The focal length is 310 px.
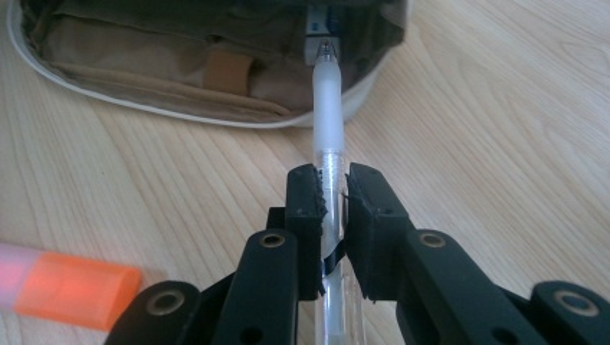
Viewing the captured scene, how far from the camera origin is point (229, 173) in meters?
0.152

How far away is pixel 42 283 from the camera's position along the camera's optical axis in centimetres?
12.1

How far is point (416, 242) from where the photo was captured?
0.222ft

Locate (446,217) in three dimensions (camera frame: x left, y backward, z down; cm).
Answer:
(-6.2, -13.5, 2.0)

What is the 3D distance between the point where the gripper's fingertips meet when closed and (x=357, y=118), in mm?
60

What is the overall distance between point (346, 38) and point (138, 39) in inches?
4.78

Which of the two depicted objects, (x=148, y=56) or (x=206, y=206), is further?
(x=148, y=56)

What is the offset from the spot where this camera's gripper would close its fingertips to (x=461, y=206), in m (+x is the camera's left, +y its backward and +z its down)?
(-0.060, -0.024, 0.008)

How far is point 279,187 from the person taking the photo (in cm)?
14.7

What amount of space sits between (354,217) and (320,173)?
0.018 metres

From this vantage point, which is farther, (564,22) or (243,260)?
(564,22)

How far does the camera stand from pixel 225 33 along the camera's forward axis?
17.4cm

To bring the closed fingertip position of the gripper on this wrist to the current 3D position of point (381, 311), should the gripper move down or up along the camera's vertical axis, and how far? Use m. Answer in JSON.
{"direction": "down", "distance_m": 0.045}

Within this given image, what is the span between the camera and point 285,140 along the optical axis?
0.516ft

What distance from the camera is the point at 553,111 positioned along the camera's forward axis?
151 millimetres

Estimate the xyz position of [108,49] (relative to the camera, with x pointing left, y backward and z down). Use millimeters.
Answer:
(115, -182, -72)

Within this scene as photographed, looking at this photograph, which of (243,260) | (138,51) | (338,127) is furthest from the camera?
(138,51)

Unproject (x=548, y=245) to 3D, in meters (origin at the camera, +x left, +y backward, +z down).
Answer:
(-0.100, -0.127, 0.030)

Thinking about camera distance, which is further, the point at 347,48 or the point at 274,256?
the point at 347,48

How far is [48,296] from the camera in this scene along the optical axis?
11.9 centimetres

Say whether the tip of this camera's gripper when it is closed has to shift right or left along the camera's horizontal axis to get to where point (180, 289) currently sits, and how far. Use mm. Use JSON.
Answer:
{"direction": "left", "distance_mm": 32}

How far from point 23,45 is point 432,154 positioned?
9.05 inches

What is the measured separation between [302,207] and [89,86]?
15.9 centimetres

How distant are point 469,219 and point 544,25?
127 mm

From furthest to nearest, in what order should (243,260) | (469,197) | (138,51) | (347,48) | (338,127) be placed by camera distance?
(138,51), (347,48), (469,197), (338,127), (243,260)

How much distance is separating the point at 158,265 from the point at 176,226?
18mm

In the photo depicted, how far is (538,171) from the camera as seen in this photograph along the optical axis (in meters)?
0.140
